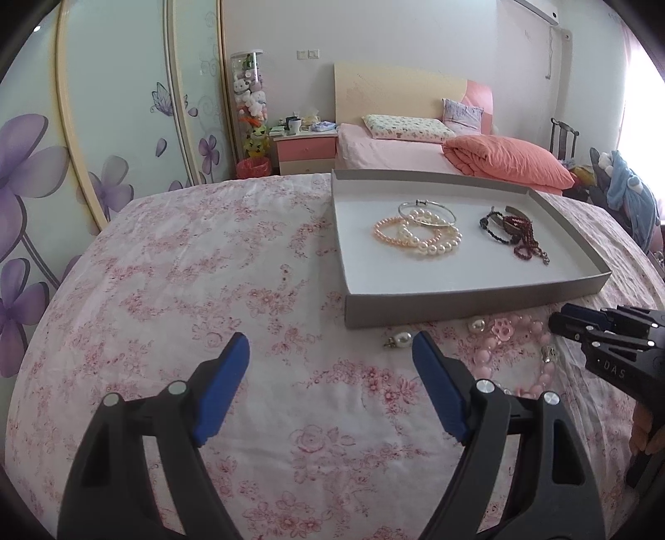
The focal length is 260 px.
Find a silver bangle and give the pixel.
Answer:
(434, 225)

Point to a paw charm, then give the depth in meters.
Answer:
[501,329], 0.156 meters

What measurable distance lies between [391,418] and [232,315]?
0.435 feet

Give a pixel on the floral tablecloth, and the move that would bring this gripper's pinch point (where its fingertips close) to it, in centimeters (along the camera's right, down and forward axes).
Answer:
(208, 290), offset (-10.5, -1.8, 7.0)

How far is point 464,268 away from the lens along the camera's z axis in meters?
0.21

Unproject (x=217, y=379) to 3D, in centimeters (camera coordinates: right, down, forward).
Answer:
(-3.9, 3.8, 7.7)

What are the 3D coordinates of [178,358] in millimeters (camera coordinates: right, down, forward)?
(-110, 63, 152)

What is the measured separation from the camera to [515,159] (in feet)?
3.02

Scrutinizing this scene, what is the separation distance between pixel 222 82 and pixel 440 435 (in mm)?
2272

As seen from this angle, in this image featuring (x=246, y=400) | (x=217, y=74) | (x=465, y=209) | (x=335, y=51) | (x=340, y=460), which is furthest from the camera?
(x=335, y=51)

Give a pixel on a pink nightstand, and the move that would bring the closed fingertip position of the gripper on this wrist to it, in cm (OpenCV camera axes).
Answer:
[307,150], offset (-17.5, -91.5, 159.2)

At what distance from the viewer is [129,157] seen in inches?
27.57

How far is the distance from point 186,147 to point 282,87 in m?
1.03

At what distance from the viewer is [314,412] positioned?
0.429 feet

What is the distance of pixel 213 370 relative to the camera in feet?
0.26

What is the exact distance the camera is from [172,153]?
102.8cm

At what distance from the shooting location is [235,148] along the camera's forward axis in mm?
1907

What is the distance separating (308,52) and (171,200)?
1.95 meters

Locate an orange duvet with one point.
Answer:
[506, 160]

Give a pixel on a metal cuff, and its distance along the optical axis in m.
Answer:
[514, 232], 0.247 m

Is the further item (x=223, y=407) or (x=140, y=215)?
(x=140, y=215)

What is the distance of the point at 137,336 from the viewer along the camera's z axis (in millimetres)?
162

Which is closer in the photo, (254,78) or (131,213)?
(131,213)
